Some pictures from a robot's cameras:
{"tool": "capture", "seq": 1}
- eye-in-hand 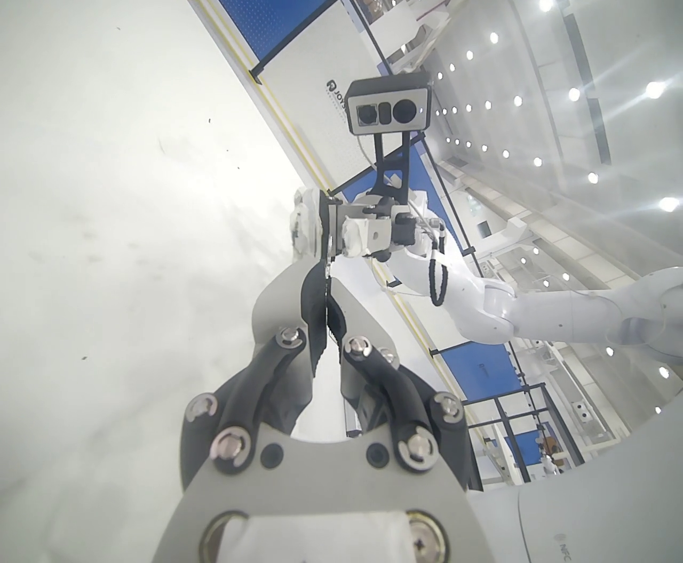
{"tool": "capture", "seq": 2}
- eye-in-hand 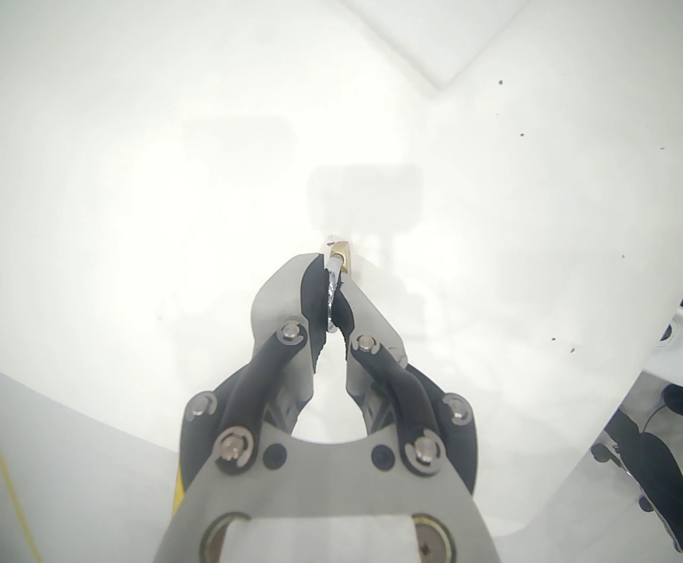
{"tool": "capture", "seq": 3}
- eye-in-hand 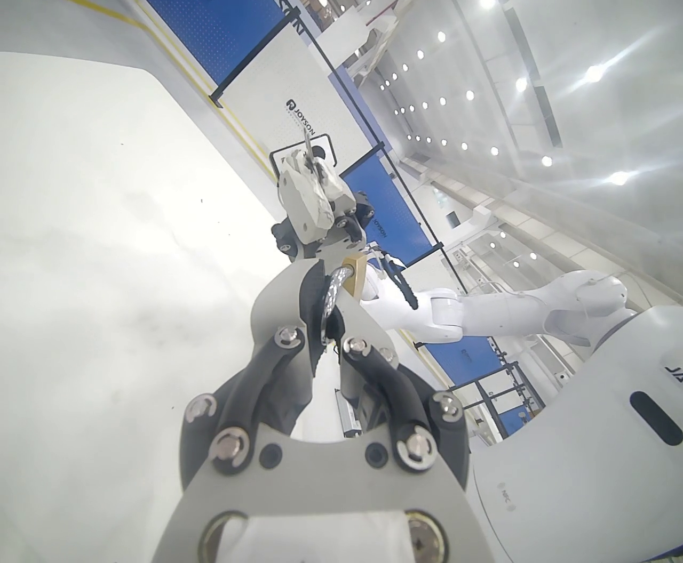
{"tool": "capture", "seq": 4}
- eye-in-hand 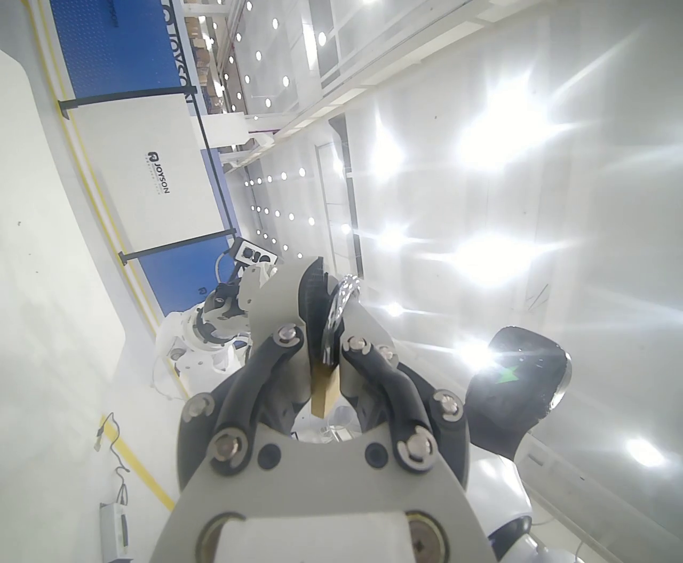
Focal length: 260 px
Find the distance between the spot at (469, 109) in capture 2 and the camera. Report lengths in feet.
about 0.5 feet
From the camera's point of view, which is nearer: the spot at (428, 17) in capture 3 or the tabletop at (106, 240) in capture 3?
the tabletop at (106, 240) in capture 3
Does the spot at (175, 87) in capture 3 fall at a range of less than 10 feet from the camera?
yes
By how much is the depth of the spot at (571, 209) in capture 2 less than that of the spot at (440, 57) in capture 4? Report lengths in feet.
11.6 feet
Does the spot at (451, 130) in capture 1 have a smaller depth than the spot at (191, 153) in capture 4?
no
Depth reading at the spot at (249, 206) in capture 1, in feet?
about 1.2 feet
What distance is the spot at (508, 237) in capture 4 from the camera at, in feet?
about 12.4 feet
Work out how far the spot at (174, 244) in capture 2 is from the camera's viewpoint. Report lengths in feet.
about 0.6 feet
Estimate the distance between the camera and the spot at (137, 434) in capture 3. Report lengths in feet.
about 0.7 feet
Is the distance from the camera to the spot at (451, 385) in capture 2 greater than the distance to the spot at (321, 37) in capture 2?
yes
